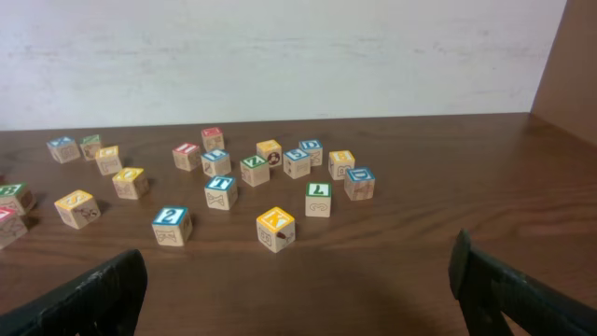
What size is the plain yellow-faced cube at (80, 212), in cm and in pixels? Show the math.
Real size: about 3.9 cm
Opposite edges: (70, 194), (86, 224)
Apparent size = sqrt((86 - 70)^2 + (224 - 194)^2) = 34 px
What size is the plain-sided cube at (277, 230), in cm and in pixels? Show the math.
Real size: about 4.2 cm
Opposite edges: (265, 212), (287, 246)
Apparent size = sqrt((287 - 265)^2 + (246 - 212)^2) = 40 px
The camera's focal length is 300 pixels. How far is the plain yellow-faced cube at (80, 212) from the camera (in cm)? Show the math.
Depth = focal length * real size / apparent size = 300 * 3.9 / 34 = 34.4 cm
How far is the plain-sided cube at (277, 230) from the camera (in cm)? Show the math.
Depth = focal length * real size / apparent size = 300 * 4.2 / 40 = 31.5 cm
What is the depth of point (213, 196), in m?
0.37
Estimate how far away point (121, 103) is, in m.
0.58
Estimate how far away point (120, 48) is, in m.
0.53
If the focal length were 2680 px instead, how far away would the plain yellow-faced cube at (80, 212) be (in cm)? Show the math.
Depth = focal length * real size / apparent size = 2680 * 3.9 / 34 = 307.4 cm
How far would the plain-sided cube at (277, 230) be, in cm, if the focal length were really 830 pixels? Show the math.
Depth = focal length * real size / apparent size = 830 * 4.2 / 40 = 87.2 cm
